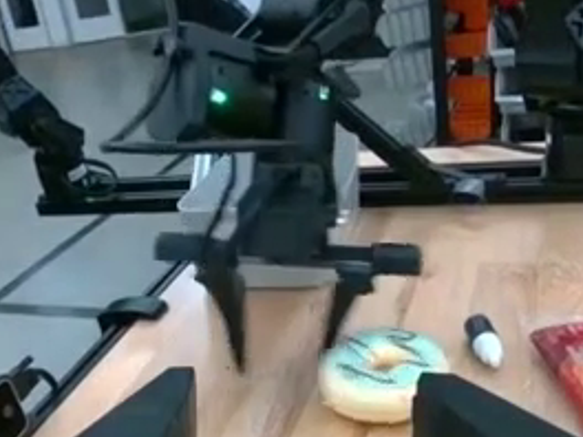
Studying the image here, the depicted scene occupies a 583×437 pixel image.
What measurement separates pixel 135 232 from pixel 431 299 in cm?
275.7

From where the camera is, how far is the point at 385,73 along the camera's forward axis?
3.009 meters

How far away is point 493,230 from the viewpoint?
0.685 metres

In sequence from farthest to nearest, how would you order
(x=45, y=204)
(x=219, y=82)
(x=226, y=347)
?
(x=45, y=204)
(x=226, y=347)
(x=219, y=82)

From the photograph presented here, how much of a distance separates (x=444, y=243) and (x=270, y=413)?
27.2cm

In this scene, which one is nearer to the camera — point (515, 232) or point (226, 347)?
point (226, 347)

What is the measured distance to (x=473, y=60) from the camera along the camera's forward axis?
8.698 ft

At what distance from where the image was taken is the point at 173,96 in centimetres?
44.9

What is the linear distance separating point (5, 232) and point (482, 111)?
229.2 centimetres

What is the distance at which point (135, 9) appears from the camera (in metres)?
6.003

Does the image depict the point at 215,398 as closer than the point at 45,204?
Yes

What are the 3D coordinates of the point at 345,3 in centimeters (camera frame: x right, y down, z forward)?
(3.3, -13.8, 47.7)

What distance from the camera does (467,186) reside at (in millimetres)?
736

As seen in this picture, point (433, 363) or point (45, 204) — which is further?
point (45, 204)

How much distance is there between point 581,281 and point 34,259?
9.344ft

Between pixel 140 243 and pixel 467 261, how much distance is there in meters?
2.567

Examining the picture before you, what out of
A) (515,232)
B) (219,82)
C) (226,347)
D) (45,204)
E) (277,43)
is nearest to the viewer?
(219,82)

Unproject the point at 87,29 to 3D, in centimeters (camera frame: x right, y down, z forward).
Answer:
(-172.4, -157.6, 599.0)

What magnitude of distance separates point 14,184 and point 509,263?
4.031 m

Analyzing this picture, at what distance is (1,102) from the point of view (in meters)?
0.852

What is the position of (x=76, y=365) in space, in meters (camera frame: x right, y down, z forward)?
(-0.177, 0.121, 0.566)

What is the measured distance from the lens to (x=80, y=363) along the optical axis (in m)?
0.570

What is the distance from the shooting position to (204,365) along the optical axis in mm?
539
